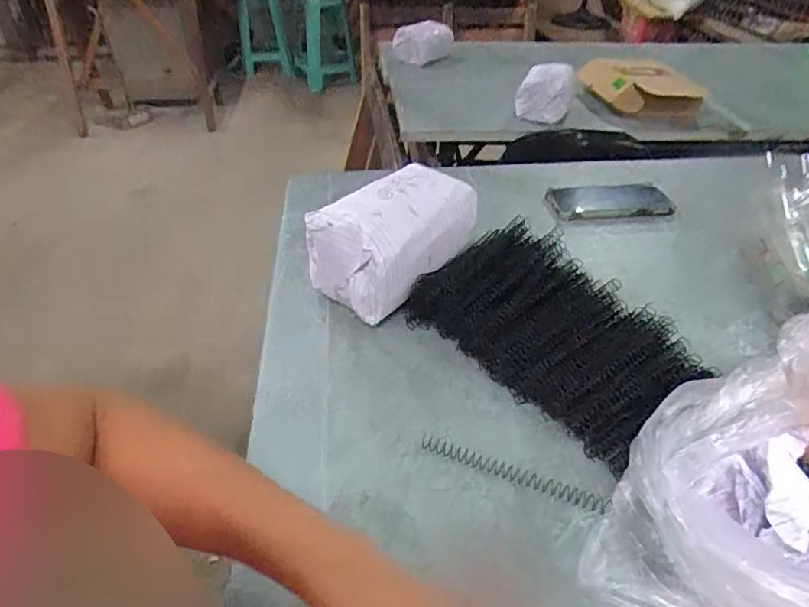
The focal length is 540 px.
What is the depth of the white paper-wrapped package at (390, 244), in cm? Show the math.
Edges: (318, 291), (448, 174)
True size ≈ 19.7 cm
Size in pixels = sqrt((448 - 318)^2 + (291 - 174)^2) = 175 px
Depth = focal length * true size / size in pixels = 540 * 19.7 / 175 = 60.8 cm
